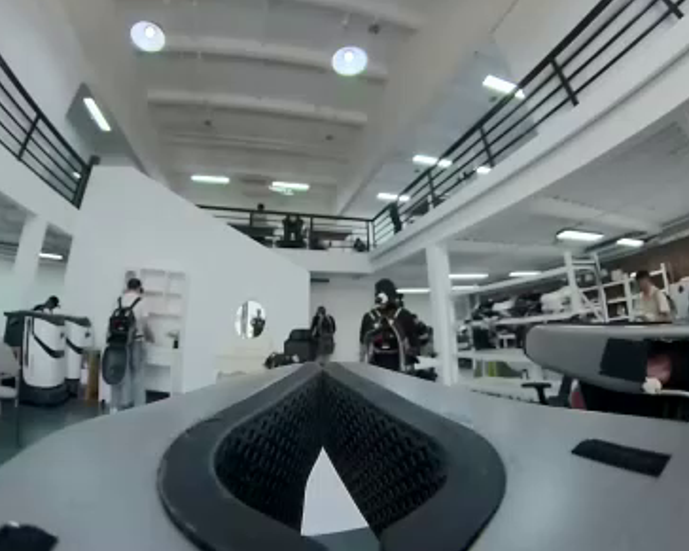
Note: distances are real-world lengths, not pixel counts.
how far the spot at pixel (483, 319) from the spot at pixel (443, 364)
They're about 2.7 feet apart.
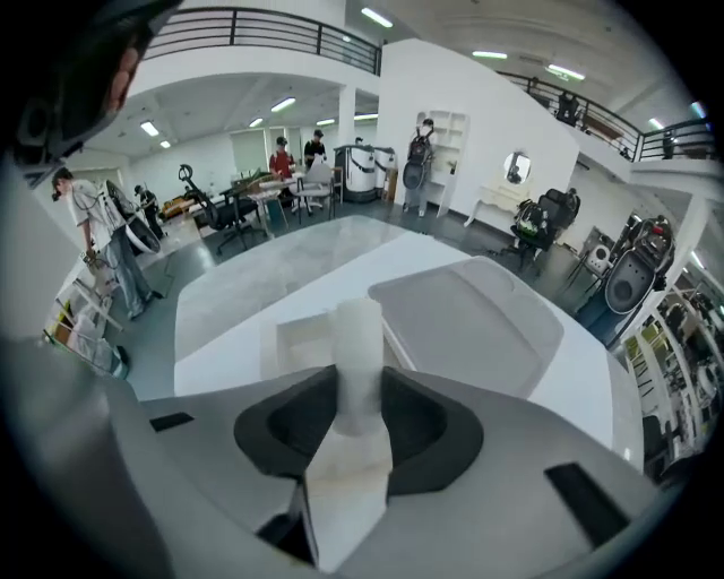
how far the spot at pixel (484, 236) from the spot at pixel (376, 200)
They're about 6.8 feet apart.
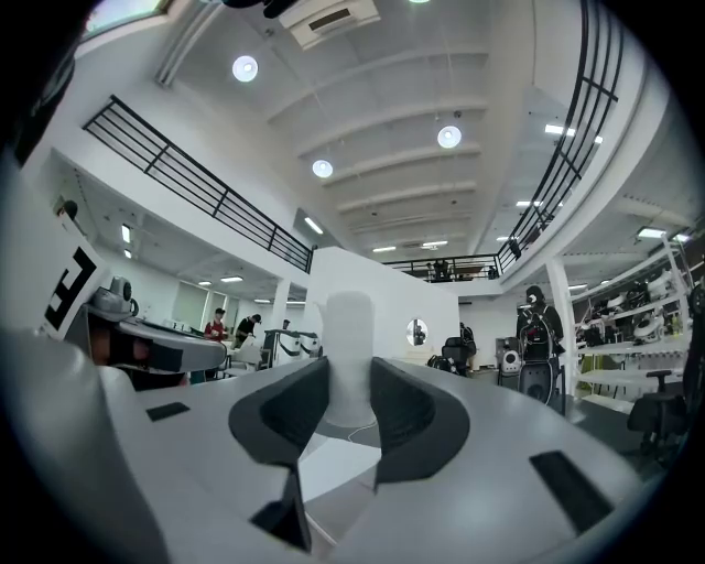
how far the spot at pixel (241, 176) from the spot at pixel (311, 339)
They're about 13.1 feet apart.
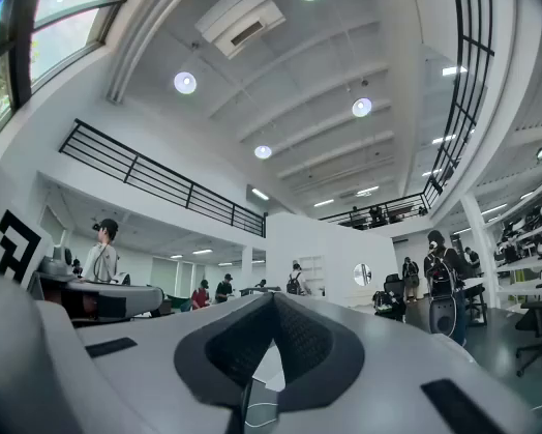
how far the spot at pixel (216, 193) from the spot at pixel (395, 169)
They're about 24.7 feet apart.
